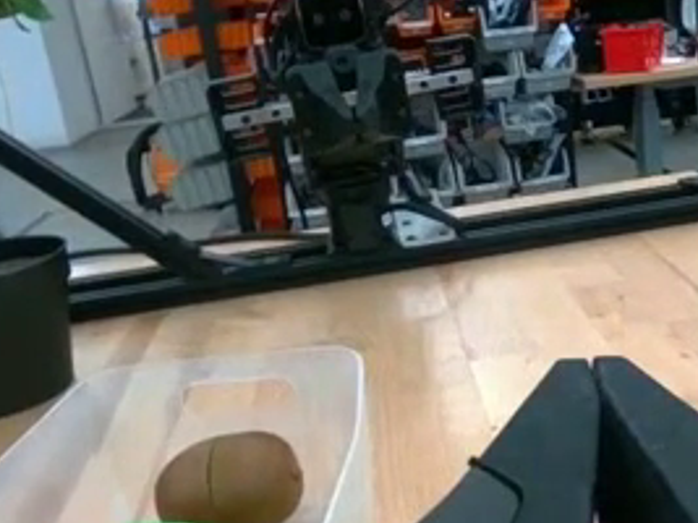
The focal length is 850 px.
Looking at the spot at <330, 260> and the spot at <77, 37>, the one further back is the spot at <77, 37>.
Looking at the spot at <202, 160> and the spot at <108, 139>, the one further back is the spot at <108, 139>.
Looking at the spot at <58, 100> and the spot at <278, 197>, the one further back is the spot at <58, 100>.
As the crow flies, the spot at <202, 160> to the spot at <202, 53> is 0.33 metres.
